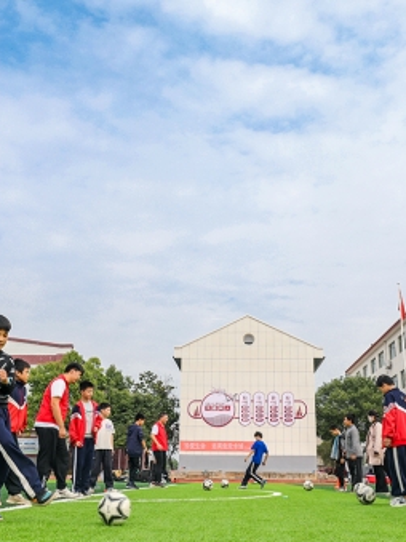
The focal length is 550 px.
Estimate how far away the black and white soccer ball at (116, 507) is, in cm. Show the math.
Endpoints: (114, 489), (114, 524)
Actual span ≈ 29.4 cm
Span in pixels = 524 - 489 = 35 px
Distance = focal length * actual span / span in pixels = 550 * 29.4 / 35 = 462.0 cm
